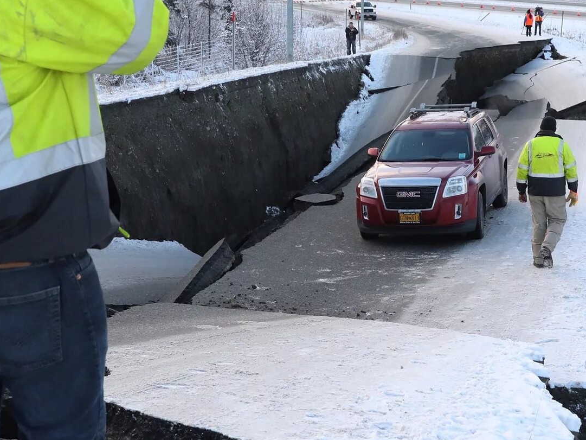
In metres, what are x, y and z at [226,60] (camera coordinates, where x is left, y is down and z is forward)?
(2.85, -7.08, 41.32)

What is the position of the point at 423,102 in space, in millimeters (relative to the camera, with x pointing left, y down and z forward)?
(-3729, -3334, 25804)

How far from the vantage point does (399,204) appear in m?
12.5

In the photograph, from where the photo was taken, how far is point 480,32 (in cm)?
4470

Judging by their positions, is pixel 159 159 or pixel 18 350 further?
pixel 159 159

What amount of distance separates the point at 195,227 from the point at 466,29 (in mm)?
35612

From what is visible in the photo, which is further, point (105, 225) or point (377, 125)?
point (377, 125)

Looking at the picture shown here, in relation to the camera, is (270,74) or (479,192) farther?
(270,74)

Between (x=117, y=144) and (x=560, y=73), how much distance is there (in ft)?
70.6

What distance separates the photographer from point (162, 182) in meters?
13.1

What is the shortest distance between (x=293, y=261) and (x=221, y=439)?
299 inches

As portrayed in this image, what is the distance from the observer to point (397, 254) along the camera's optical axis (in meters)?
12.5

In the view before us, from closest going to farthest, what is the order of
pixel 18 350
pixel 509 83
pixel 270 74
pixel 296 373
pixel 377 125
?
pixel 18 350
pixel 296 373
pixel 270 74
pixel 377 125
pixel 509 83

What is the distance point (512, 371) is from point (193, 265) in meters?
6.66

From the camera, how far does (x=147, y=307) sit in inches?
360

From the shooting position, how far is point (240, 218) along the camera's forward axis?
15643 mm

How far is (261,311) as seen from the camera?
9.65 meters

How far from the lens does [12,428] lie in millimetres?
5227

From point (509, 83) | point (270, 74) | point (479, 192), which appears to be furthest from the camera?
point (509, 83)

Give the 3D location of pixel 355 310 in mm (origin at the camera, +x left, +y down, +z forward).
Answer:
(-691, 974, 9871)

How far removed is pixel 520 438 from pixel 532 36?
39767 mm

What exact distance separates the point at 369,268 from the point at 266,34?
134 feet

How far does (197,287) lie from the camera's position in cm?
1085
